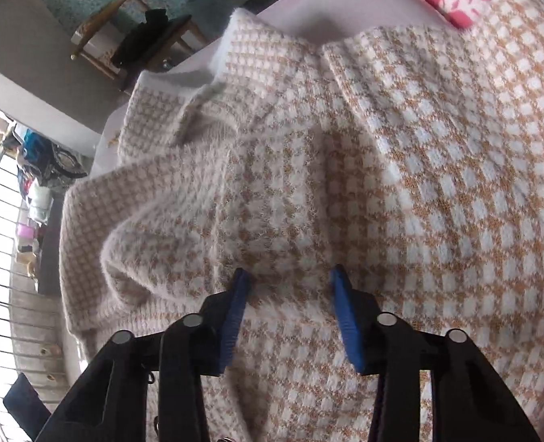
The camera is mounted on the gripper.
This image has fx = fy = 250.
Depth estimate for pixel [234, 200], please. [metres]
0.138m.
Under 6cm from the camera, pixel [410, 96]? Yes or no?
No.
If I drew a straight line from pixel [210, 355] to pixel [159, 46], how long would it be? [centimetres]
104.3cm.
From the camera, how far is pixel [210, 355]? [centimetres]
6.9cm.
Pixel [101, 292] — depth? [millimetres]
216mm.
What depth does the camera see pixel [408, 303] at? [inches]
3.9in.
